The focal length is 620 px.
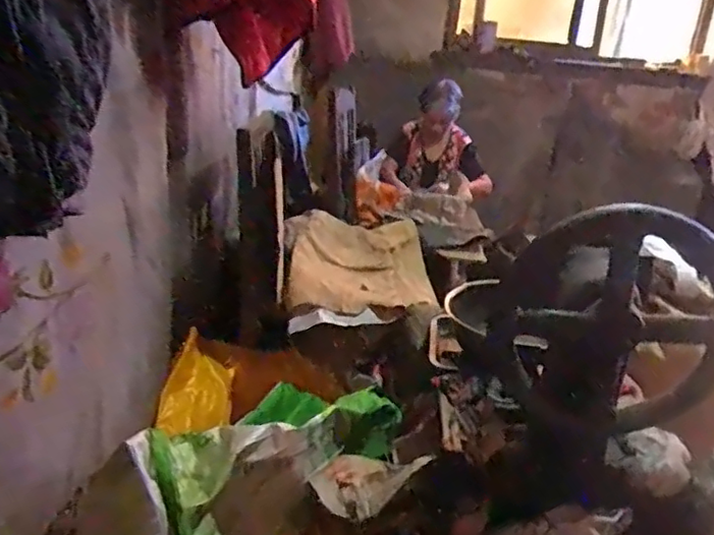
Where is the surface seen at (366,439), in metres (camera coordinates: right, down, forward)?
(0.018, 0.342, 1.231)

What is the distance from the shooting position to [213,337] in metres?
1.533

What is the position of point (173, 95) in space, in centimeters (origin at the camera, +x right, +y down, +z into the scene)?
(-35.4, -33.4, 120.3)

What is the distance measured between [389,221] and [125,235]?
84.2 cm

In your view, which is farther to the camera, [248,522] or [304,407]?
[304,407]

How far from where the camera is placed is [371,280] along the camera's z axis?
1.646 metres

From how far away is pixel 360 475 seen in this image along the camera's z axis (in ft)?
3.612

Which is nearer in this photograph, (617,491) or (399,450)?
(617,491)

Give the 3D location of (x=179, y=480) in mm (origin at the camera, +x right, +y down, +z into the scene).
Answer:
(-273, 329, 958)

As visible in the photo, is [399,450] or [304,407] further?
[304,407]

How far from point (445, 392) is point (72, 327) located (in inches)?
26.54

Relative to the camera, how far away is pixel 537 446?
43.15 inches

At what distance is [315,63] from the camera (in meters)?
2.718

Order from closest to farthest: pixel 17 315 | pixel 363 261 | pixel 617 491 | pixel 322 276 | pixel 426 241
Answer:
pixel 17 315
pixel 617 491
pixel 322 276
pixel 363 261
pixel 426 241

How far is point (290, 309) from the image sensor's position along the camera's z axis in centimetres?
152.8

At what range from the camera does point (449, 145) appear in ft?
9.470

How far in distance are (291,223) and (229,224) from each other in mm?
326

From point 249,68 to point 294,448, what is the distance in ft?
2.470

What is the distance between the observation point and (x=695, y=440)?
4.015 feet

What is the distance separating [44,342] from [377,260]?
1.008 m

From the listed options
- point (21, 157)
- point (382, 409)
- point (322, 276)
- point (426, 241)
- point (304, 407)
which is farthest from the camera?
point (426, 241)

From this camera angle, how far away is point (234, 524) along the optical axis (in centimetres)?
107.0

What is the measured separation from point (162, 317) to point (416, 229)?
79.1 cm
